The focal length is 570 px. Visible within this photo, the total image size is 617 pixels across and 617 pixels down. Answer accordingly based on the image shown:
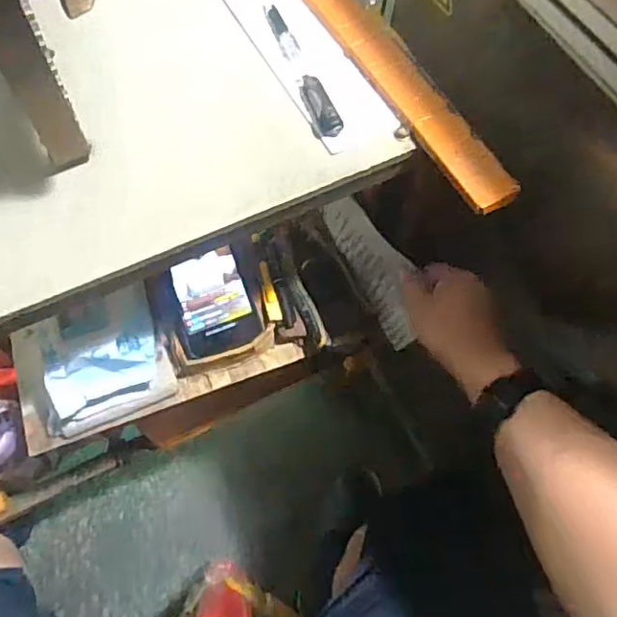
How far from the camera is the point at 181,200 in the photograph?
0.376 meters

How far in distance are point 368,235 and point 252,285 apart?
0.128 m

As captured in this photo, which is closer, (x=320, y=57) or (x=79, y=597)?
(x=320, y=57)

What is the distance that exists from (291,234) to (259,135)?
22.9 cm

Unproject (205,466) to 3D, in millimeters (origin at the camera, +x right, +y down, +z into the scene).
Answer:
(-201, 296, 1124)

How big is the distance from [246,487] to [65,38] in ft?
2.937

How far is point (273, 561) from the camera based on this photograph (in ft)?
3.591

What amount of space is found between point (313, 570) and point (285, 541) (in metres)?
0.068

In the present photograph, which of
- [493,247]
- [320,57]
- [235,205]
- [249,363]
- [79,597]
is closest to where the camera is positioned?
[235,205]

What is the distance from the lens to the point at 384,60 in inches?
16.13

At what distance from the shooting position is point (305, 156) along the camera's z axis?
0.387m

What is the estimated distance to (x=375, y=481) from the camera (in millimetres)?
1083

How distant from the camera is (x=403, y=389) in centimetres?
107.4

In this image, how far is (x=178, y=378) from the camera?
584 mm

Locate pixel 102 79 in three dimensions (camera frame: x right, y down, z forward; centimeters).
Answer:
(-16.2, -17.9, 41.4)

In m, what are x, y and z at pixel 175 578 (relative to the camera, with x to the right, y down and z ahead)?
(-0.239, 0.468, 1.056)

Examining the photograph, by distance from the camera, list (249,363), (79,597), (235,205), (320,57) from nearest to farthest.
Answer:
(235,205) → (320,57) → (249,363) → (79,597)

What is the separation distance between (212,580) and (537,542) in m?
0.637

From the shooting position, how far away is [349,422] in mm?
1114

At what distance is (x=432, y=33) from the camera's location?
1.573 ft

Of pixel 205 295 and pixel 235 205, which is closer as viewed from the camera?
pixel 235 205

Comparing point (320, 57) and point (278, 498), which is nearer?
point (320, 57)

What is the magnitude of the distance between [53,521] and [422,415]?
68.8 centimetres
